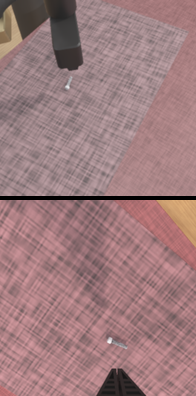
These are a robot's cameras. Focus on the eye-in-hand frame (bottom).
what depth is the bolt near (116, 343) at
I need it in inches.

About 6.6 in.

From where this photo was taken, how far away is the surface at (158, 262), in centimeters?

Looks like 16.3 cm.

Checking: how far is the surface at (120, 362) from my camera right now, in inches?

Maybe 6.9 in.

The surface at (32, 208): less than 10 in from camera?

yes

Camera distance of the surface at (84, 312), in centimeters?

Depth: 17.4 cm.

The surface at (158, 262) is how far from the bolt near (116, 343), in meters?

About 0.116 m apart.

